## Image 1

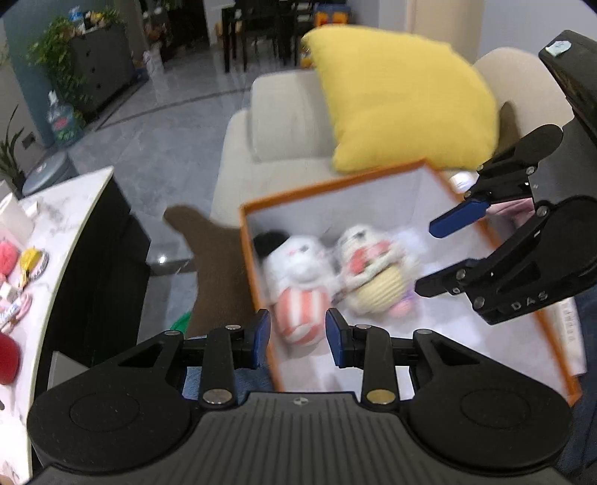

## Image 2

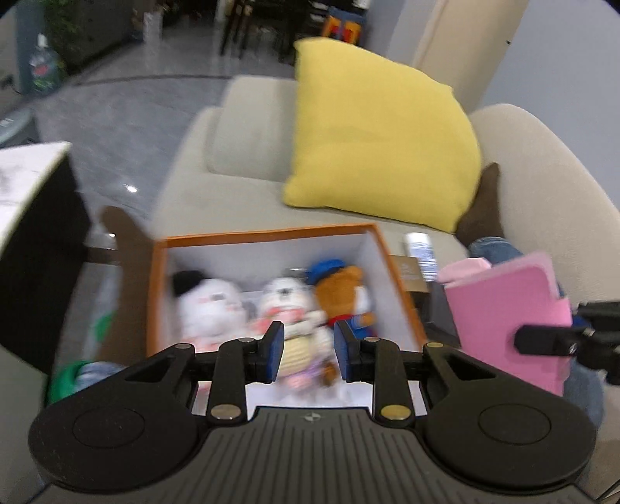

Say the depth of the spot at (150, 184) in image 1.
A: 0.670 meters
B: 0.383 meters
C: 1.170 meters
C
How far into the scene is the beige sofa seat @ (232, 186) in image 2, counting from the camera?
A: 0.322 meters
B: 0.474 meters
B
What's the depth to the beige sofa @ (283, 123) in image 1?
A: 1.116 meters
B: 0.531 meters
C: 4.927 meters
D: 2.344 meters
B
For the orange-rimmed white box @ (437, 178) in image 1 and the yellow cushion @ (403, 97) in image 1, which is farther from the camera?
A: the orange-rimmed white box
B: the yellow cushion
B
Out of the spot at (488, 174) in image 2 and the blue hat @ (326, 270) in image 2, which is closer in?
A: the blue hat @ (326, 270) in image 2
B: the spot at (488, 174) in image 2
A
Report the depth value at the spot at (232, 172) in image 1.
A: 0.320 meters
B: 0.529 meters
B
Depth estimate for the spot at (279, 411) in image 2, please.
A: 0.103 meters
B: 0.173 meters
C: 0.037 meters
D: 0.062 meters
D
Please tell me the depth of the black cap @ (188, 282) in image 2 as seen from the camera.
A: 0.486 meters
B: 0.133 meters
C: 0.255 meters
C
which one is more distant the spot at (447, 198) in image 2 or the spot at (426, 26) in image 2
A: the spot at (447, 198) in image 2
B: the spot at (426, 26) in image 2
B
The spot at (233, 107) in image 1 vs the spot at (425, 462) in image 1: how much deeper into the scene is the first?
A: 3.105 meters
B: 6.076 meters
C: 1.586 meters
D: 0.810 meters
C
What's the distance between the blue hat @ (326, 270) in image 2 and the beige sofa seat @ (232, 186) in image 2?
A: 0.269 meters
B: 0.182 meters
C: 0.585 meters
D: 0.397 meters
A
